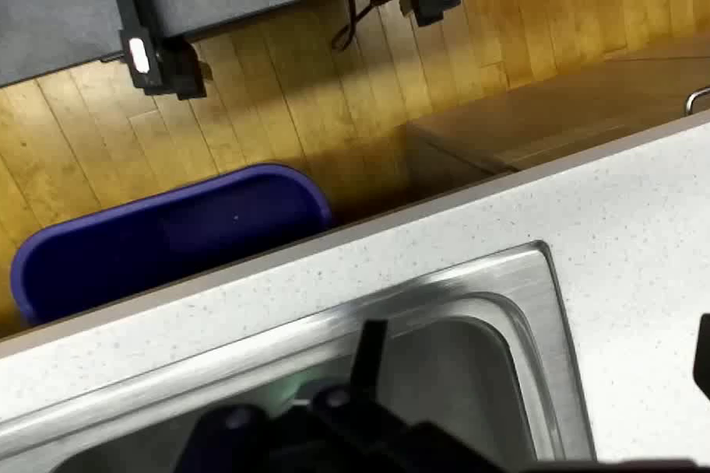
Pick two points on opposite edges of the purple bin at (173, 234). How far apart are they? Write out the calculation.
Actual span ~ 37.4 cm
Opposite edges: (11, 287), (316, 186)
Apparent span = sqrt((316 - 11)**2 + (287 - 186)**2) = 321 px
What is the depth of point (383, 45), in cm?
114.5
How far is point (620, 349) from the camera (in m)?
0.47
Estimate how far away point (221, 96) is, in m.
1.10
